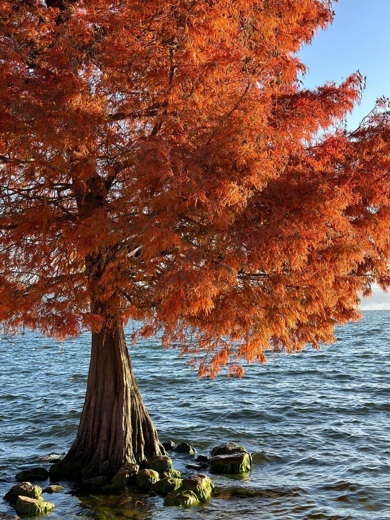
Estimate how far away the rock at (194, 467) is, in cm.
1073.4
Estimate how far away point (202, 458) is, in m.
11.312
